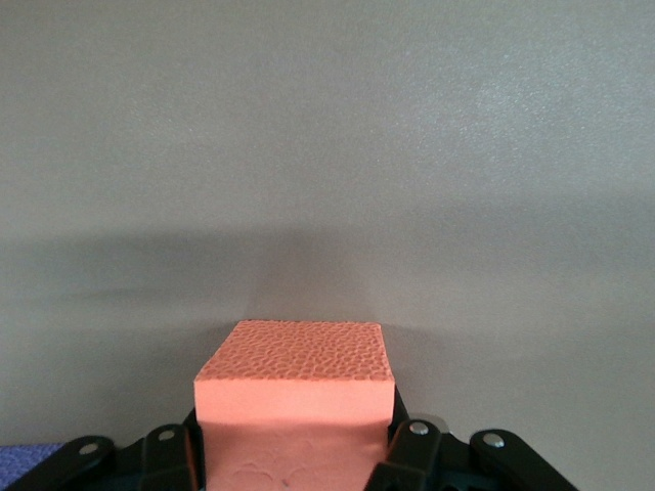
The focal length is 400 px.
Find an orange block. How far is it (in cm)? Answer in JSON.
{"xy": [294, 396], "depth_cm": 11.1}
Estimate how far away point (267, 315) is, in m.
0.173
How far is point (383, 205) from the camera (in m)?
0.163
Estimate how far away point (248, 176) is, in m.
0.163
